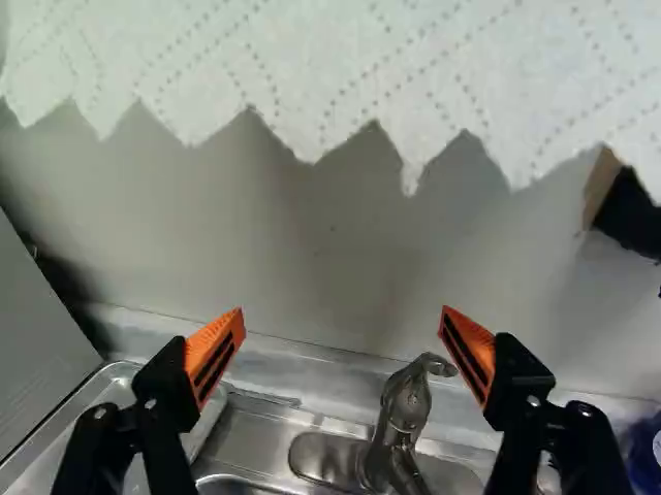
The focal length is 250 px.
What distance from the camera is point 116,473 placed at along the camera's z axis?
9.4 centimetres

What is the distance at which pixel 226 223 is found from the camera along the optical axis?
0.307 m

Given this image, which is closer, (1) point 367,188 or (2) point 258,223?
(1) point 367,188

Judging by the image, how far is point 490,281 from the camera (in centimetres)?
28.2

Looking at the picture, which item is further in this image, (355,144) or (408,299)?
(408,299)

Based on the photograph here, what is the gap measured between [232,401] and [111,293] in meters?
0.282

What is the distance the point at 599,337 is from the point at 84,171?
2.225 feet

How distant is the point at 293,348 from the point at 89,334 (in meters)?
0.392

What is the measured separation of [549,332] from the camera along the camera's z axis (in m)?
0.304

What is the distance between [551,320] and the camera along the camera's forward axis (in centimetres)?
29.4

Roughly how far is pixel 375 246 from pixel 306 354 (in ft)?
0.688

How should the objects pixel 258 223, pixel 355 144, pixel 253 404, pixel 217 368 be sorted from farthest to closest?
pixel 253 404
pixel 258 223
pixel 355 144
pixel 217 368

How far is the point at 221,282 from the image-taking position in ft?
1.184

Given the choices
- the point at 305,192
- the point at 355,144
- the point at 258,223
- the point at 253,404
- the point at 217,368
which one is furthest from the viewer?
the point at 253,404

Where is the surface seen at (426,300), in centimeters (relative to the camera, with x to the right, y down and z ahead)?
(10.9, 5.4, 31.1)

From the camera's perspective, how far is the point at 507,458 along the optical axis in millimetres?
84

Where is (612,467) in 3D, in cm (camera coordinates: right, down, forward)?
(9.2, 7.1, 7.8)

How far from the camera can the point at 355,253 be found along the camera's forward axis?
29.5 cm

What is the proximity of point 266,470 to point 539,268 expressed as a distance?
1.387 feet

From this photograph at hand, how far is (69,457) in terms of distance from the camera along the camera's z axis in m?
0.083

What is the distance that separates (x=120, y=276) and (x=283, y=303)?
27.8 cm

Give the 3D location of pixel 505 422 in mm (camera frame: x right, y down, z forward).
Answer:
(76, 75, 111)

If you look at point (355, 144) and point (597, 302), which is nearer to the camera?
point (355, 144)
